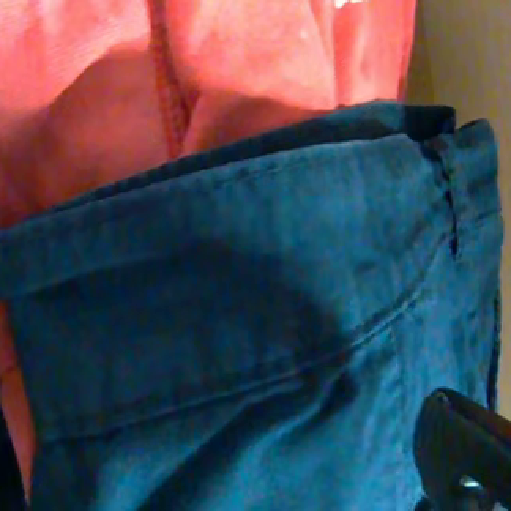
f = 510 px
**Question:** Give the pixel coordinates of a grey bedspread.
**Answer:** I can't see the grey bedspread here.

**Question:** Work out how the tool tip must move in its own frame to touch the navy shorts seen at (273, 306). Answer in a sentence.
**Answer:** Relative to the gripper's fingertips, the navy shorts seen at (273, 306) is positioned 1.6 centimeters right, 1.7 centimeters up and 1.0 centimeters forward.

